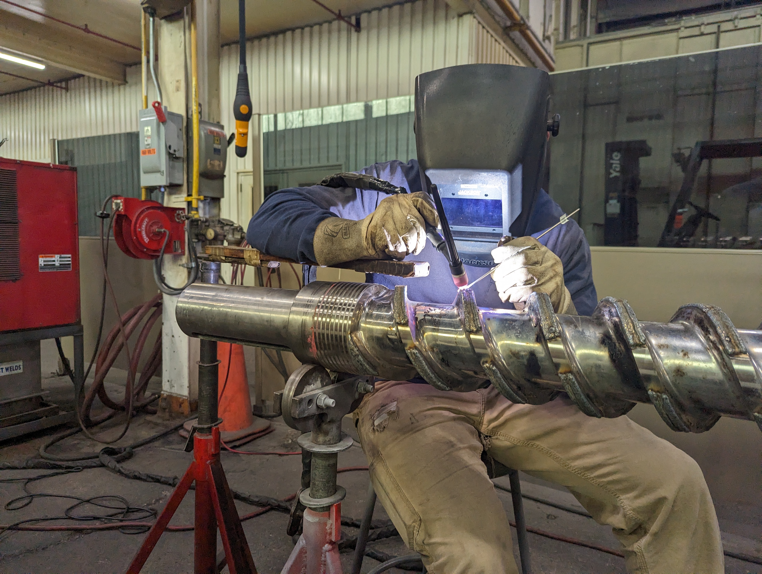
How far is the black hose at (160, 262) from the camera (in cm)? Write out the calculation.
Endpoints: (168, 233), (168, 295)
Actual size ≈ 32.9 cm
Apparent size = 295 - 233 = 62 px
Focal length ≈ 530 px
Depth = focal length × actual size / apparent size = 530 × 32.9 / 62 = 281.2 cm
